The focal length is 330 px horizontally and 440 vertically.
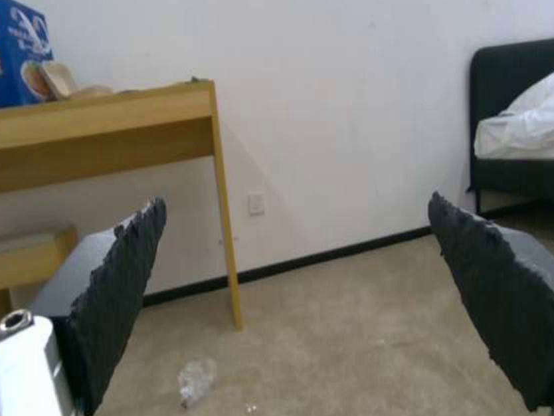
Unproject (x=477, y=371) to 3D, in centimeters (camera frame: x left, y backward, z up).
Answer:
(-58.6, -94.8, -35.8)

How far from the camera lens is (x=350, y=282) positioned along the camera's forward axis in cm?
160.7

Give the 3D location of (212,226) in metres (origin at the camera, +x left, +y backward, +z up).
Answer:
(0.350, -1.779, -0.073)

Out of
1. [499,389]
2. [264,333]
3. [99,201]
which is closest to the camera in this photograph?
[499,389]

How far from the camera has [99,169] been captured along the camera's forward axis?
157.2 cm

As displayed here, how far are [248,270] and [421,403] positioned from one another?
3.615 feet

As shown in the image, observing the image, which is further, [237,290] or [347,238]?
[347,238]

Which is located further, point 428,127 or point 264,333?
point 428,127

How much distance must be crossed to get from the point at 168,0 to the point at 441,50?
5.097 feet

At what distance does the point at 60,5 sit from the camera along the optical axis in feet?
4.968

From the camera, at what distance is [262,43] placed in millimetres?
1722

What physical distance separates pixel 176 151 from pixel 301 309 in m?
0.841

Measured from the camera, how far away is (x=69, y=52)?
1.546m

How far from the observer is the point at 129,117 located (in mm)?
1285

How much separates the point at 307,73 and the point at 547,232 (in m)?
1.422

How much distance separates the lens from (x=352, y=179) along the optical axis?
1.892 meters

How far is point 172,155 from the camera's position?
1619mm

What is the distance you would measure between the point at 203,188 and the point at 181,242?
0.816 ft

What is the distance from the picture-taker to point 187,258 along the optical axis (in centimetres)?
176.2

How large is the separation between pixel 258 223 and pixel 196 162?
16.47 inches

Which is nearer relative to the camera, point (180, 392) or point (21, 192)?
point (180, 392)

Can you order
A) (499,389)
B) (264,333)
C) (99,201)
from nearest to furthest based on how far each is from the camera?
(499,389) < (264,333) < (99,201)

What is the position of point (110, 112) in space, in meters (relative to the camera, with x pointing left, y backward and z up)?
(0.655, -1.271, 0.283)
